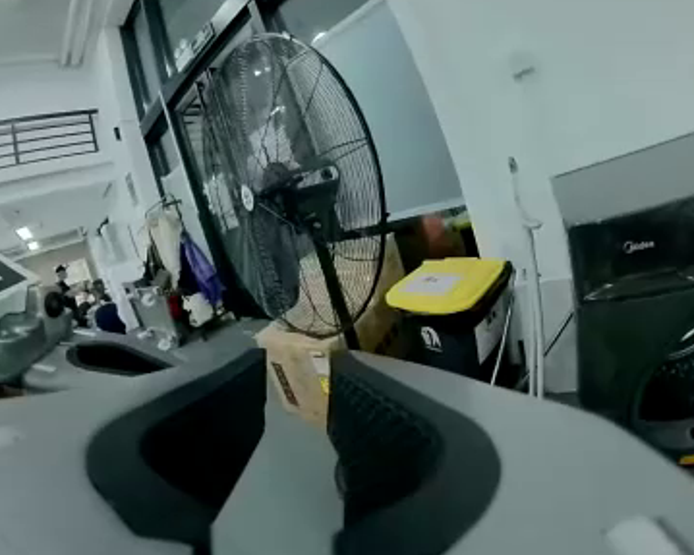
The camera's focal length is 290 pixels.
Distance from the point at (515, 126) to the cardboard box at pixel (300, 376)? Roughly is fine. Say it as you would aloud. one hundred thirty-two centimetres
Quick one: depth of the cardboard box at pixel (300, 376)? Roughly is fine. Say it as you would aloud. one hundred twenty-nine centimetres
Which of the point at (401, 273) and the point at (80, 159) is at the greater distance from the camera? the point at (80, 159)
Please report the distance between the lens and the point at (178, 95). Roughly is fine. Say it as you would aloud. two hundred thirty-three centimetres
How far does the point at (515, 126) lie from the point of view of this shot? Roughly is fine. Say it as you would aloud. ninety-four centimetres
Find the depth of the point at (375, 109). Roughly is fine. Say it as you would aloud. one hundred fifty centimetres
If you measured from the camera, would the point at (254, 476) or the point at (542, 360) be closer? the point at (542, 360)
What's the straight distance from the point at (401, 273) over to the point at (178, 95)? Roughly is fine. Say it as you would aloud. two hundred eighty-four centimetres
